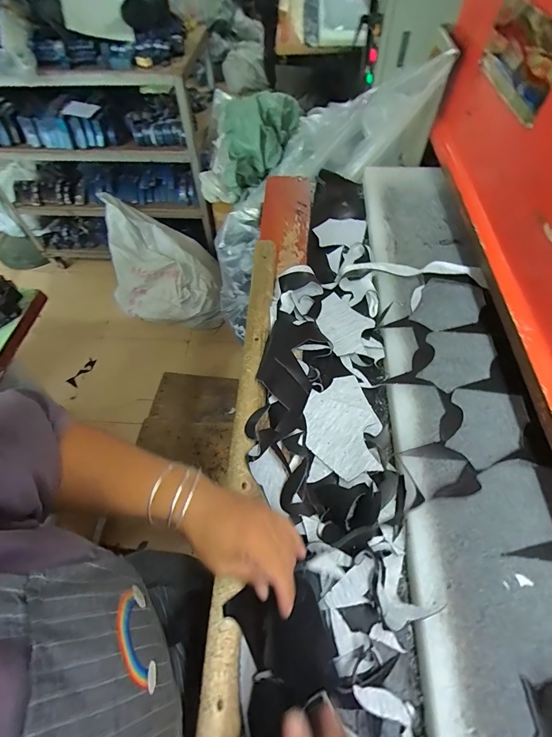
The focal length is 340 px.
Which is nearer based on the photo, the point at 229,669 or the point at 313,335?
the point at 229,669

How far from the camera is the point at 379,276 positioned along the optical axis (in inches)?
25.63

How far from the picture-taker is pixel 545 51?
1.623 feet

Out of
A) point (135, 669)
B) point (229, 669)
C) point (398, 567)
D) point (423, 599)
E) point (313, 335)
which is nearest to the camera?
point (135, 669)

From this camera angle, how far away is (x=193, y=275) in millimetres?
1687

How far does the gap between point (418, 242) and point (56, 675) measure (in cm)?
77.6

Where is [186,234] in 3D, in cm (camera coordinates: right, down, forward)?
(-49.4, -73.4, 187.7)

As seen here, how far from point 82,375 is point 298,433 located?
154.5cm

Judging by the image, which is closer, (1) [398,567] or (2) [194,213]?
(1) [398,567]

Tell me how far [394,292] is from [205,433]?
1054 mm

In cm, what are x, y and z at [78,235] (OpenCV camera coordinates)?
(-104.7, -70.5, 180.8)

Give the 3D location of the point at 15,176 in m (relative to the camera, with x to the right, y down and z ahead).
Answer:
(-1.320, -0.969, 1.726)

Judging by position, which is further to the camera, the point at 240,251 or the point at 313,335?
the point at 240,251

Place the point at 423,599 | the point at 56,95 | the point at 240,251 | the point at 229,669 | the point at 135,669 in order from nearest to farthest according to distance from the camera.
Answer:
the point at 135,669, the point at 229,669, the point at 423,599, the point at 240,251, the point at 56,95

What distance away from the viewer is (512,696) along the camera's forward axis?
0.334 m

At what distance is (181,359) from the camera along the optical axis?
1801mm

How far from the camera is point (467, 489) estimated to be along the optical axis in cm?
41.9

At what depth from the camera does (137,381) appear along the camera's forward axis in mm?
1767

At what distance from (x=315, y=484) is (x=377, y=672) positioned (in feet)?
0.665

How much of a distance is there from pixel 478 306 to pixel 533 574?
1.337 feet

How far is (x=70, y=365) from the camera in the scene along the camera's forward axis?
1.752m

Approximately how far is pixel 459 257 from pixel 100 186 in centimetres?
180.6

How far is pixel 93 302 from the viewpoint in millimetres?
1808
